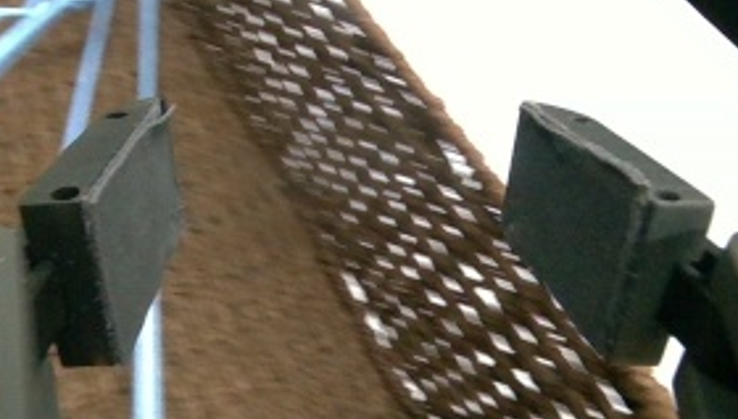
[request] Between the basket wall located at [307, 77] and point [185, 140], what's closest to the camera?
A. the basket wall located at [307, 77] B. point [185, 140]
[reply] A.
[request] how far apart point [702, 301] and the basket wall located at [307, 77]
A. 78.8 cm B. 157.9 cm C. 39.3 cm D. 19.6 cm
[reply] D.
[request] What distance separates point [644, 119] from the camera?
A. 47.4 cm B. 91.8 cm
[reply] A.
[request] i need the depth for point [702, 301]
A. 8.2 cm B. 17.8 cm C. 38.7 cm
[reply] A.
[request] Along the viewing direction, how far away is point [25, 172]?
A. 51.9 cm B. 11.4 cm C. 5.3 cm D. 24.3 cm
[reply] D.
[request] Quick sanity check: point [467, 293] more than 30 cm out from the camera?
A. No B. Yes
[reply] A.
